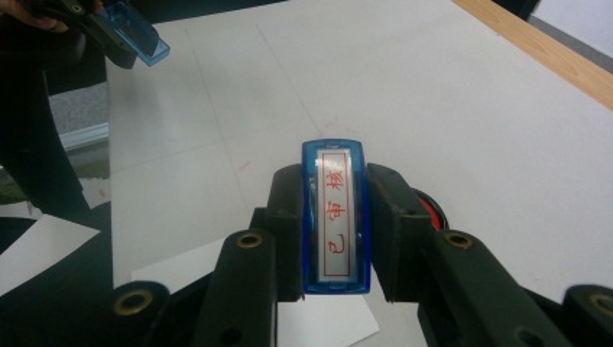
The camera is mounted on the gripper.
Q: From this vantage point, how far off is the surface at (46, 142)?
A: 39.0 cm
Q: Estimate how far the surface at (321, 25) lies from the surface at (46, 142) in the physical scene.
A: 38.6 cm
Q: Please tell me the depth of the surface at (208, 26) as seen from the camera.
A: 43.4 cm
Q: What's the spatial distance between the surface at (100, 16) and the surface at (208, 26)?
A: 21.9 cm
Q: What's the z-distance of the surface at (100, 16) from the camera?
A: 23.4 cm
